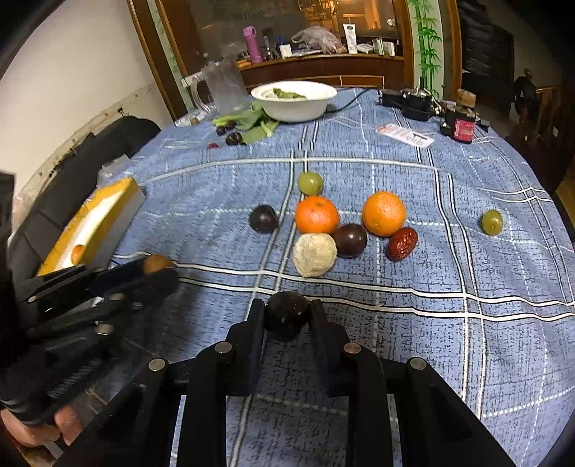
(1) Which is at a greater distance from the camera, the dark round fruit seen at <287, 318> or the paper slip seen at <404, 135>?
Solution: The paper slip sits farther back.
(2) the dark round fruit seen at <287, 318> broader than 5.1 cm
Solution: nope
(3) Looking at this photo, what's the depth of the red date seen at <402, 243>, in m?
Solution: The red date seen at <402, 243> sits about 0.141 m away.
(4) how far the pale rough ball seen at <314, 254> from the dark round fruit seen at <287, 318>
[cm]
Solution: Roughly 5.5 cm.
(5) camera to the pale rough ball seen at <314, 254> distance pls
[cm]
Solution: Estimated at 14.7 cm.
